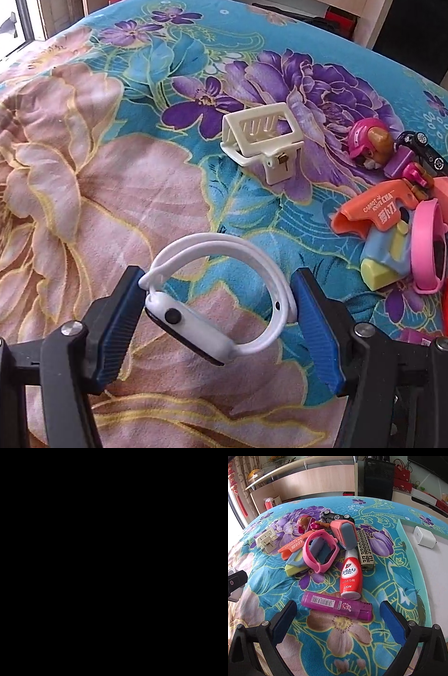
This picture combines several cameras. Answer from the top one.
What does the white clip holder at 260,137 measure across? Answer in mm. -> My estimate is 55 millimeters.
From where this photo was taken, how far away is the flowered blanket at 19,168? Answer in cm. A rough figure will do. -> The camera is 17 centimeters from the flowered blanket at 19,168.
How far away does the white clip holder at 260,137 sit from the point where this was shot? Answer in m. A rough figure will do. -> Roughly 0.19 meters from the viewpoint.
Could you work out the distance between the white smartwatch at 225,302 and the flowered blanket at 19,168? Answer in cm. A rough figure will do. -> I get 16 centimeters.
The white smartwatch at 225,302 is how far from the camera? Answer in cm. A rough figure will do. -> Looks like 15 centimeters.
